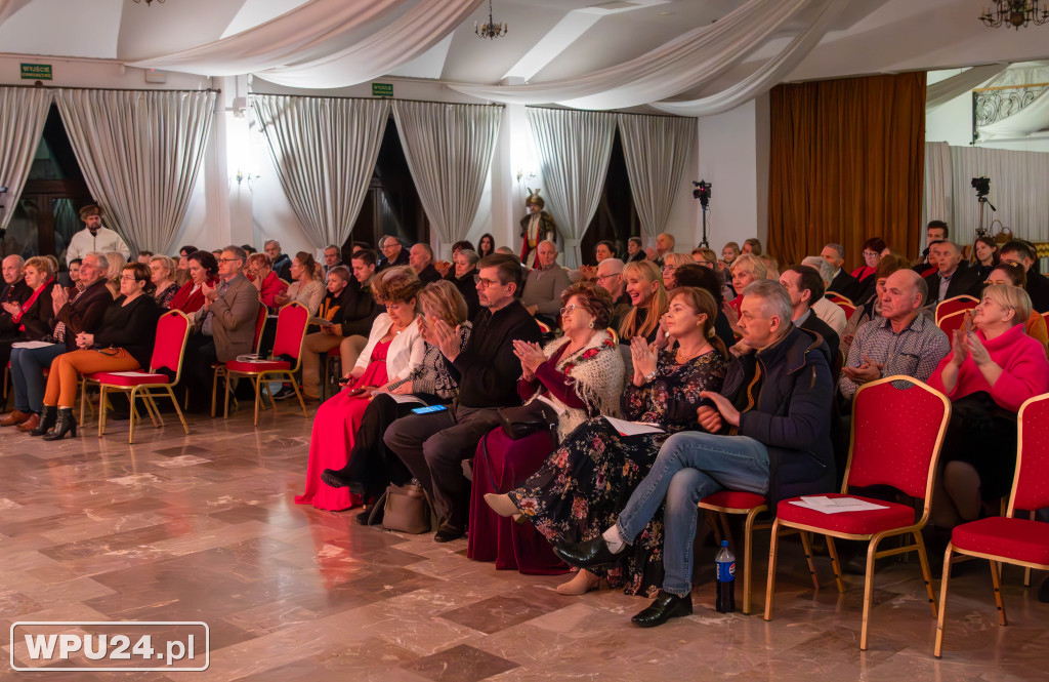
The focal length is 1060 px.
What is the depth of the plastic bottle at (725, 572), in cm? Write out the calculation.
Opposite edges: (725, 540), (725, 612)
Physical size ~ 24.7 cm
Size in the image = 612 - 540 = 72 px
Distance from the camera = focal length * physical size / size in the image = 1060 * 24.7 / 72 = 363.6 cm
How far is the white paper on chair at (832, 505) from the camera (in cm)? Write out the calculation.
Opposite edges: (789, 503), (889, 507)
Physical size ~ 32.5 cm
Size in the image = sqrt((889 - 789)**2 + (507 - 503)**2) = 100 px
Distance from the camera = focal length * physical size / size in the image = 1060 * 32.5 / 100 = 344.5 cm
